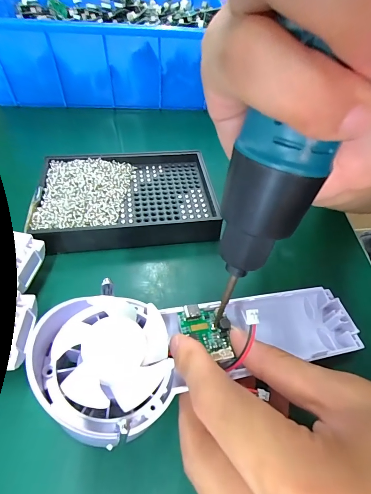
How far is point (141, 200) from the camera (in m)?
0.224
